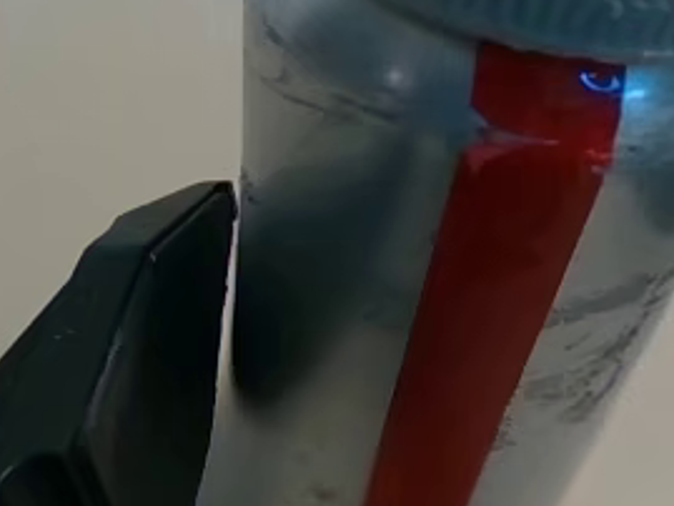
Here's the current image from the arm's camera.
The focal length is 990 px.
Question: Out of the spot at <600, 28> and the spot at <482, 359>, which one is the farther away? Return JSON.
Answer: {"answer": "spot at <482, 359>"}

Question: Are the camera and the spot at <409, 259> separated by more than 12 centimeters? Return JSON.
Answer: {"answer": false}

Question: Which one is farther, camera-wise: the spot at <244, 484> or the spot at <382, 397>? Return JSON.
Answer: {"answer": "spot at <244, 484>"}

